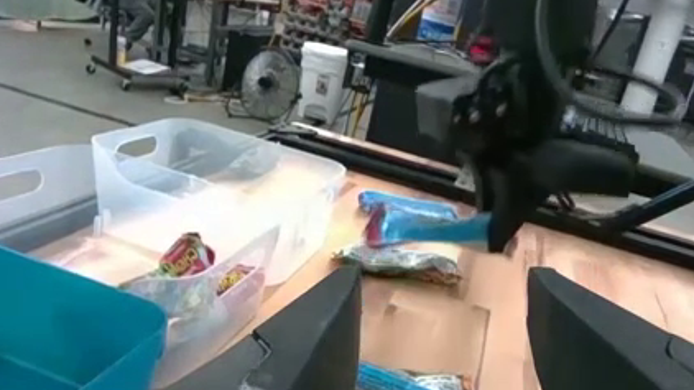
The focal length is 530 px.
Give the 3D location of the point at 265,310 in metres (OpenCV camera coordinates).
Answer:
(-0.065, 0.094, 0.443)

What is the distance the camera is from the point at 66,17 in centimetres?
525.5

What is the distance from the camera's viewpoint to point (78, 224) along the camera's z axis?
50.6cm

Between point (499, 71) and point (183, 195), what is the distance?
0.290 meters

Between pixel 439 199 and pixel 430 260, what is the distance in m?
0.296

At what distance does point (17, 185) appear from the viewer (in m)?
0.457

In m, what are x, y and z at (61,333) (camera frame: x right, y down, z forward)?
(-0.166, 0.081, 0.327)

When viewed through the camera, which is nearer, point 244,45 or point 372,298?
point 372,298

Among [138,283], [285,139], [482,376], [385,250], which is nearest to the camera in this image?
[138,283]

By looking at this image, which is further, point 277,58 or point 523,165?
point 277,58

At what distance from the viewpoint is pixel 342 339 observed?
0.085 meters

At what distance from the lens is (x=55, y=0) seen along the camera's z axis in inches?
204.36

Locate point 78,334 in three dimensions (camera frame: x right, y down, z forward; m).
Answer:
(-0.154, 0.081, 0.321)

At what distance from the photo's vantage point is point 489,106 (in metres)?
0.368

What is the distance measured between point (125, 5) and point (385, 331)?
186.97 inches

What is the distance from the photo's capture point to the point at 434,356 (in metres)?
0.442

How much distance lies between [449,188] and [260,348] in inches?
30.96

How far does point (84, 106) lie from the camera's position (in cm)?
379.3

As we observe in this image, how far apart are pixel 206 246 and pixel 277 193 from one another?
184 mm

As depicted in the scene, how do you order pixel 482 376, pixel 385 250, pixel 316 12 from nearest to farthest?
pixel 482 376, pixel 385 250, pixel 316 12

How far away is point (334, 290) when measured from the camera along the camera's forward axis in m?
0.092

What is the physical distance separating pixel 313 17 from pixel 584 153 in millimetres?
3917

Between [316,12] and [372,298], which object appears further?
[316,12]
